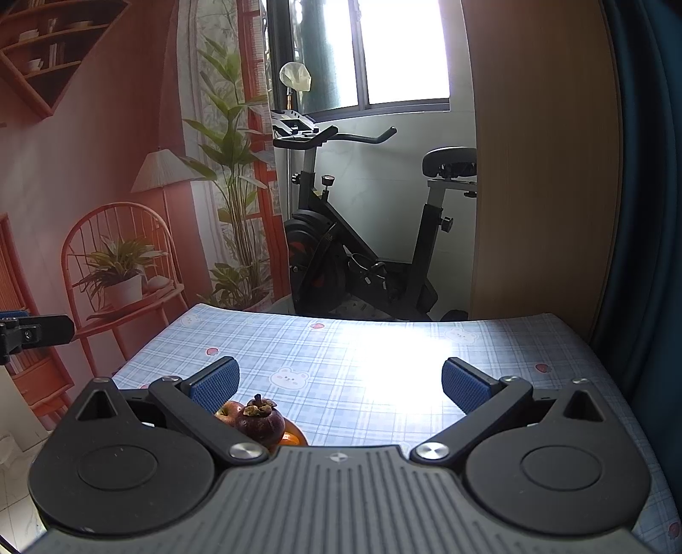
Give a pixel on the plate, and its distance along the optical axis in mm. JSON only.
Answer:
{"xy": [297, 433], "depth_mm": 362}

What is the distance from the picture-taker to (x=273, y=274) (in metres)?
1.342

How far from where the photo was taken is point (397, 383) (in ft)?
1.537

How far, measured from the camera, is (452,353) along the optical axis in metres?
0.520

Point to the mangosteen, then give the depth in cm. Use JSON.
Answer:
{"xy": [260, 421], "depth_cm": 31.0}

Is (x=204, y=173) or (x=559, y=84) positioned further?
(x=204, y=173)

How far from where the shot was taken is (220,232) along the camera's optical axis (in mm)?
1109

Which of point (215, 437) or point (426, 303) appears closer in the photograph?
point (215, 437)

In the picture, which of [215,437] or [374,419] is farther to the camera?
[374,419]

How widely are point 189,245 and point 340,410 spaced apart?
33.40 inches

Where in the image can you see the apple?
(228, 411)

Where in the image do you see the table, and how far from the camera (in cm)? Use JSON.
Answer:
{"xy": [384, 341], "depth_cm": 57.8}

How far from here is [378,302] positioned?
4.241ft

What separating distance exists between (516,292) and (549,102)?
1.346 ft

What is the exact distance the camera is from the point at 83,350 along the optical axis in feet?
2.489

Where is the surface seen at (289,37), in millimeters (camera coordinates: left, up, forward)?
(294, 1464, 1474)

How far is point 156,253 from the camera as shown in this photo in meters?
0.927

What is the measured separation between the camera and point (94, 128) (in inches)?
25.66

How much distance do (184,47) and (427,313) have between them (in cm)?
135.1

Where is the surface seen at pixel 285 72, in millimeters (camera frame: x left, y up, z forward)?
(289, 1144, 1452)

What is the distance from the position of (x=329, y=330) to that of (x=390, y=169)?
0.967 m
